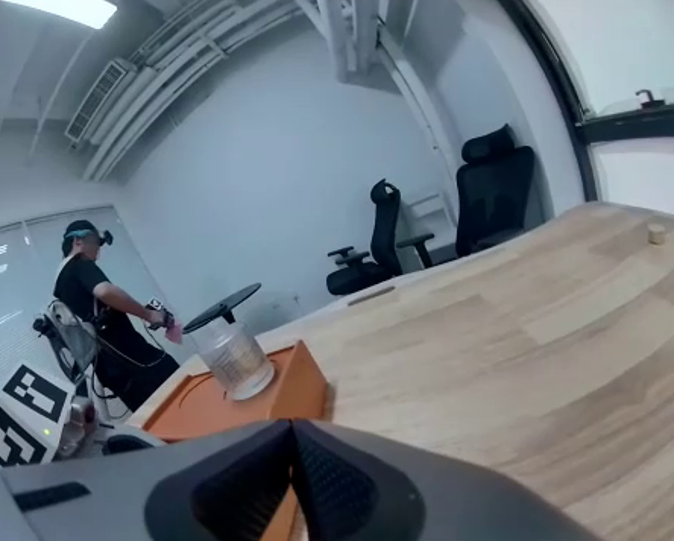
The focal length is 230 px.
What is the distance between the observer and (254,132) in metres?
1.88

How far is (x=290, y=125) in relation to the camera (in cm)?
186.1

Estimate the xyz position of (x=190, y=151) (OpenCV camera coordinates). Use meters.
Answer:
(-1.399, -1.260, 1.922)

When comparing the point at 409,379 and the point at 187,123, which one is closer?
the point at 409,379

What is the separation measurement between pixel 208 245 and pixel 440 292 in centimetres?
228.7

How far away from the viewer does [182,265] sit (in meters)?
2.17

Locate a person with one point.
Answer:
(100, 318)

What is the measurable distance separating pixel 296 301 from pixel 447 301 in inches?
78.23

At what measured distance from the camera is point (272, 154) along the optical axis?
6.318 ft

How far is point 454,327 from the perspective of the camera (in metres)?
0.31

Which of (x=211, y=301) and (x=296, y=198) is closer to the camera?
(x=296, y=198)

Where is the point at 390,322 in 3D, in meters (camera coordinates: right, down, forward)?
(0.096, 0.089, 0.397)

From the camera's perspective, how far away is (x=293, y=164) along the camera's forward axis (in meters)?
1.94

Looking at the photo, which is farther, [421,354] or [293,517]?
[421,354]

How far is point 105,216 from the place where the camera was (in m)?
1.70

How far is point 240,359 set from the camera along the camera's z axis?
0.23 meters

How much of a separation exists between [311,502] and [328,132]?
220.3 centimetres

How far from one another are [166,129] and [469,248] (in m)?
2.92
